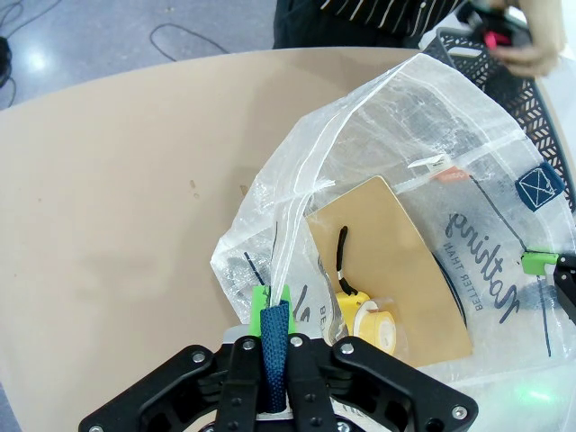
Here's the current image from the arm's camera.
How distant is the tan card at pixel (387, 261) from the surface at (114, 283)? -> 11.1 in.
The surface at (155, 171) nearer to the lens than the tan card at pixel (387, 261)? Reply YES or NO. -> NO.
whats closer to the camera the surface at (114, 283) or the surface at (508, 314) -> The surface at (508, 314).
Which of the surface at (256, 145) and the surface at (101, 247) is at the front, depth-wise? -> The surface at (101, 247).
Say whether the surface at (201, 191) is located less than 28 in from the camera that shot this. Reply YES or NO. -> YES.
Quick one: depth of the surface at (31, 355)? -> 10.8 in.
